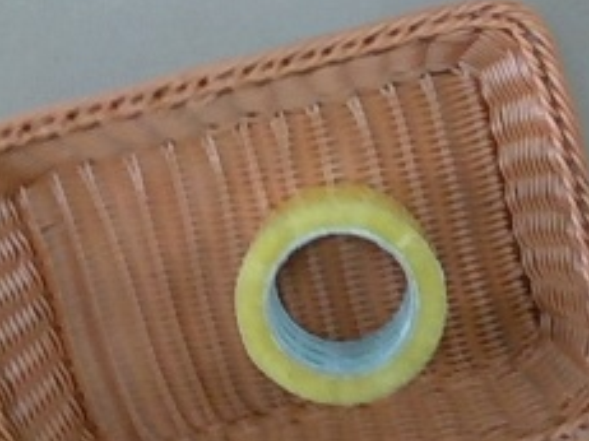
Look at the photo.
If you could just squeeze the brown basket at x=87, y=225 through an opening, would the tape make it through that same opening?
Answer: yes
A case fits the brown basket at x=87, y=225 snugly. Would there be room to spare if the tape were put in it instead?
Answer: yes
